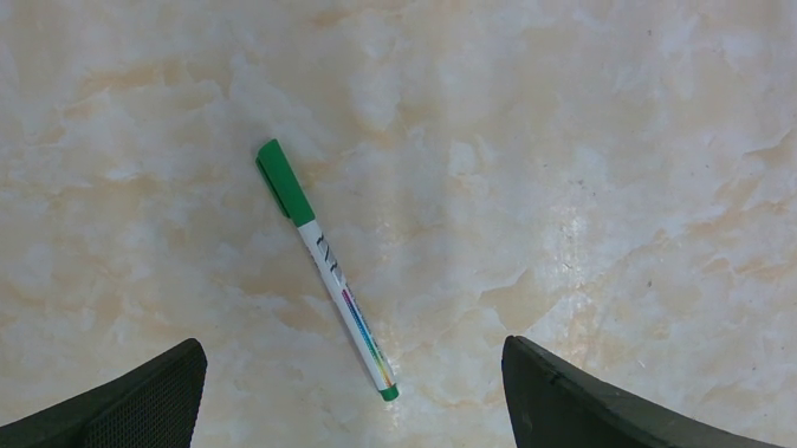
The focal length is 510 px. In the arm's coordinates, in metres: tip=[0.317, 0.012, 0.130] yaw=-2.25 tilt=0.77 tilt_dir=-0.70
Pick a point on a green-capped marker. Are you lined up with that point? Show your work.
Green-capped marker: pixel (326, 270)
Where the gripper would land, going straight down: (350, 300)
Gap right in the image ≈ -0.012 m
Gap up in the image ≈ 0.016 m
Image right, in the arm's axes = (cos(yaw), sin(yaw)) = (cos(-2.25), sin(-2.25)) = (-0.628, -0.778)
Image up, in the arm's axes = (-sin(yaw), cos(yaw)) = (0.778, -0.628)
Move = gap right × image right + gap up × image up = -0.012 × (-0.628, -0.778) + 0.016 × (0.778, -0.628) = (0.020, -0.001) m
Target = tip + move = (0.317, 0.012) + (0.020, -0.001) = (0.337, 0.011) m
Distance to move = √(0.020² + (-0.001)²) = 0.02002 m
Lined up (within 0.02 m)? 0.02002 ≥ 0.02, so no
